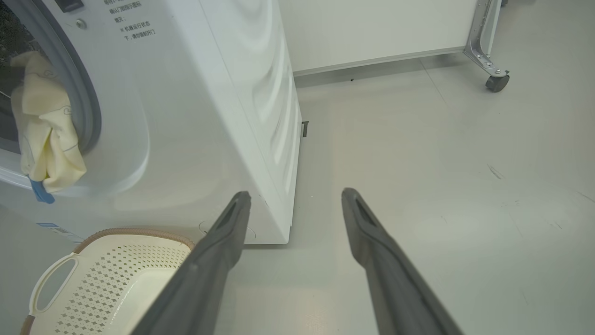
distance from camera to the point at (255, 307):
43 cm
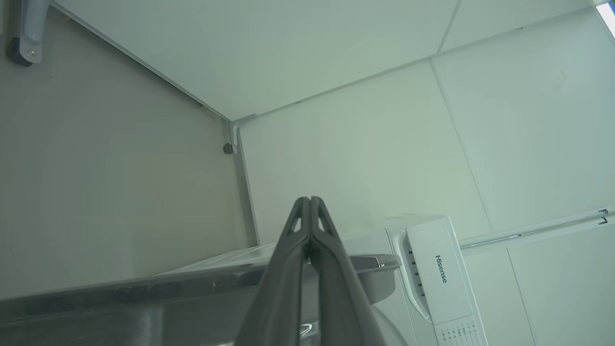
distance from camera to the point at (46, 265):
50 cm
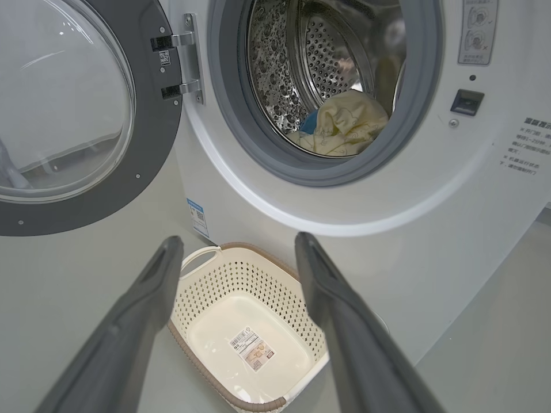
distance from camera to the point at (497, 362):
57 cm
